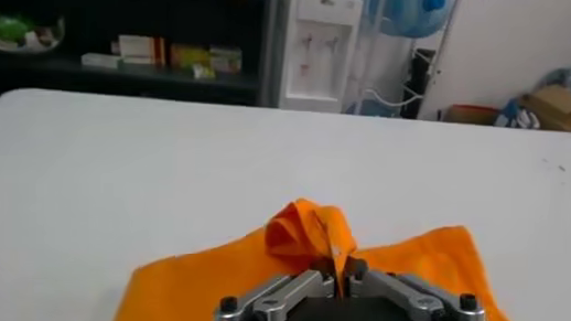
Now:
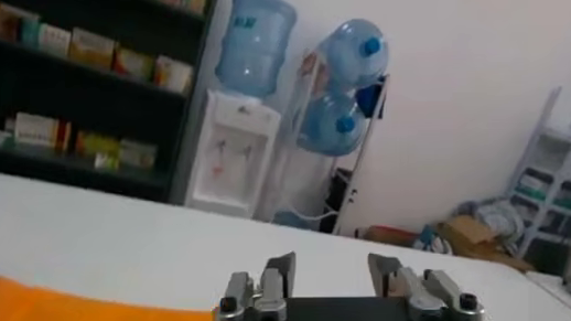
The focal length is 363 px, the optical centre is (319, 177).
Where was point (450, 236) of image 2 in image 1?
[537, 109]
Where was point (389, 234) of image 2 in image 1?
[471, 112]
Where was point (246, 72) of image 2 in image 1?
out of view
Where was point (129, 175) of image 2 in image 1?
[226, 83]
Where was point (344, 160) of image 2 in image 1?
[427, 40]
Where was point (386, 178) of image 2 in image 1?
[468, 53]
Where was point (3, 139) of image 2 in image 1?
[115, 62]
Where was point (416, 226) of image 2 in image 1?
[499, 101]
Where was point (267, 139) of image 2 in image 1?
[351, 29]
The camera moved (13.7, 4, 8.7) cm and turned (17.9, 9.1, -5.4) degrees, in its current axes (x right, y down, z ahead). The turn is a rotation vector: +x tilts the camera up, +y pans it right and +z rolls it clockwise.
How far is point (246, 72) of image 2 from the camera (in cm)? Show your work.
Same point in image 1: out of view, so can't triangulate
Estimated depth ≈ 147.8 cm
